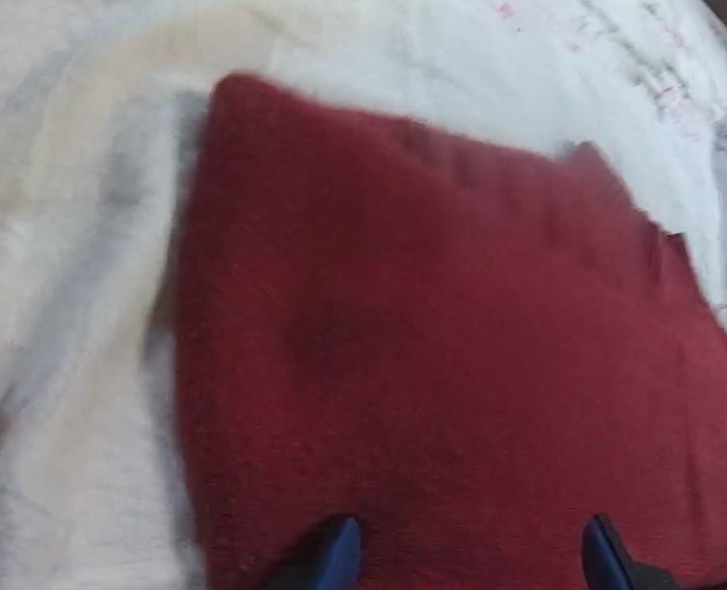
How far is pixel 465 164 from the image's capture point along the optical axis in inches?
6.90

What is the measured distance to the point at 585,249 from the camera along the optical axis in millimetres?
195

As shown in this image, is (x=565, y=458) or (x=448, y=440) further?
(x=565, y=458)

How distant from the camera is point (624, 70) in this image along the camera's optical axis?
0.386 meters

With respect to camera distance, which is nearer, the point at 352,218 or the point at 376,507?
the point at 376,507

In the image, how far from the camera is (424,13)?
229mm

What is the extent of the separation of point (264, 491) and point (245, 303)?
4.0cm

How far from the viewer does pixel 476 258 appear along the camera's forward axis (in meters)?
0.149

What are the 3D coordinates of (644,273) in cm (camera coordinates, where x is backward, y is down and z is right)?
(-22.7, -1.7, 14.4)

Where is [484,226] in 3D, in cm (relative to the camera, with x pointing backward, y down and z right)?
(-15.9, -2.4, 3.9)

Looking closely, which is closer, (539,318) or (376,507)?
(376,507)

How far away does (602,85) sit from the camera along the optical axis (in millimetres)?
337

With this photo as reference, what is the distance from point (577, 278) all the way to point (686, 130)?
41.1 cm

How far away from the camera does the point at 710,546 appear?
17.5cm

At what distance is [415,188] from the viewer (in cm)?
14.3

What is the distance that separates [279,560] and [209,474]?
22 mm

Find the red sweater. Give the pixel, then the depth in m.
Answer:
(470,351), 0.133 m

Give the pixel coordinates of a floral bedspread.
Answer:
[73,96]
